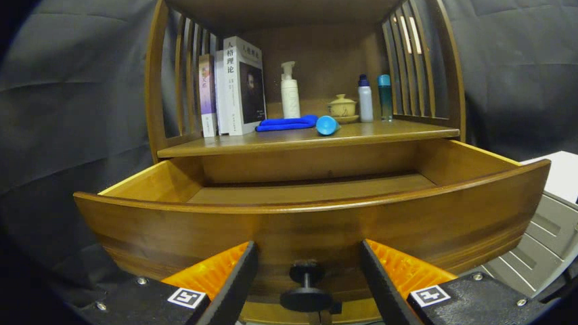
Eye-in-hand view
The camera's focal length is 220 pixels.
69 mm: is the drawer at pixel [308, 224] farther than that from the camera?
=> yes
600 mm: is the counter at pixel [396, 132] farther than that from the camera?
=> no
600 mm: is point [180, 129] farther than that from the camera?
=> no
760 mm: is point [191, 88] farther than that from the camera?
=> no
700 mm: is point [289, 158] farther than that from the camera?
=> no
400 mm: is point [204, 82] farther than that from the camera?
=> yes
